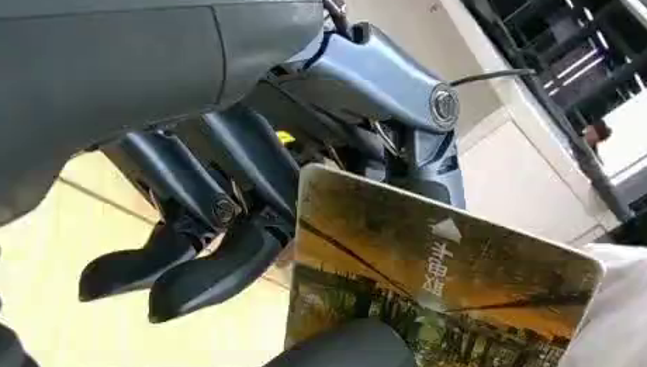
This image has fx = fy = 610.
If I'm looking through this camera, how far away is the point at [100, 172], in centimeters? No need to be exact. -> 43
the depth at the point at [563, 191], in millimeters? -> 499
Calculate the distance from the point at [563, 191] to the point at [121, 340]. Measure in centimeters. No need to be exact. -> 36
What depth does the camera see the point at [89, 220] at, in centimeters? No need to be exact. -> 39
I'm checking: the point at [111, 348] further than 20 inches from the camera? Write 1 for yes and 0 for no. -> 0
